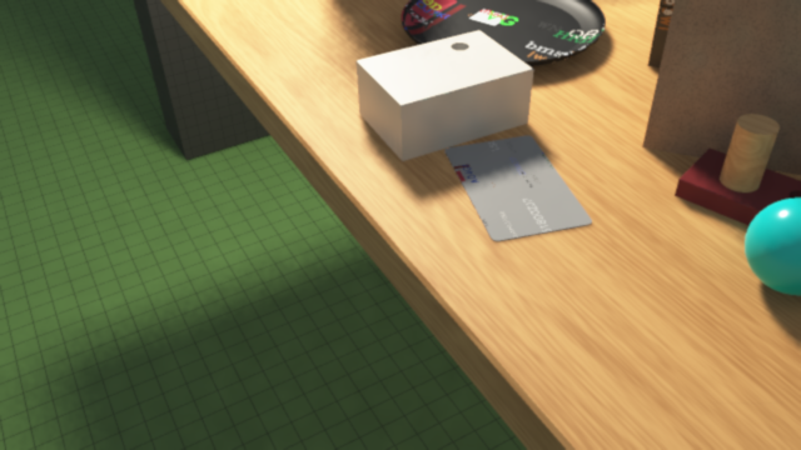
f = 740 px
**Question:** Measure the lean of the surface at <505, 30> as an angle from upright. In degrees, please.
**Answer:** 90 degrees

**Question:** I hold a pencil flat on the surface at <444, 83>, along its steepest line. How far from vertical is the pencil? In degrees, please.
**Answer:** 90 degrees

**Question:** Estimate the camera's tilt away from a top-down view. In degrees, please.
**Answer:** 51 degrees

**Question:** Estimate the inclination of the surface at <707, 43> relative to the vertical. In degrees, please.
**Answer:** 0 degrees

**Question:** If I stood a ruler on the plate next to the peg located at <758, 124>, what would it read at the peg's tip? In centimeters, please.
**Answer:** 3.4 centimeters

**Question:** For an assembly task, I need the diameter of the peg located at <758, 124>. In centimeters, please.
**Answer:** 1.9 centimeters

